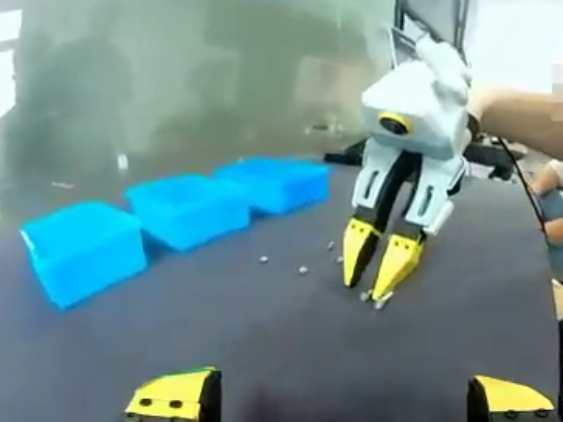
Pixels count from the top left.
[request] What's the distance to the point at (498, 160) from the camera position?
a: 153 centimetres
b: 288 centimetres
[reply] a
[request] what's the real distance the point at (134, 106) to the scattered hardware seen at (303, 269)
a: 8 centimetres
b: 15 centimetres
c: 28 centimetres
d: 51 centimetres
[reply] d
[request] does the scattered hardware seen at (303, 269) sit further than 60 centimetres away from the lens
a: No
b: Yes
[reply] a
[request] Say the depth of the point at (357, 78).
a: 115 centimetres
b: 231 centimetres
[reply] a
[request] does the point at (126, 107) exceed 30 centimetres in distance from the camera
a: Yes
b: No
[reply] a
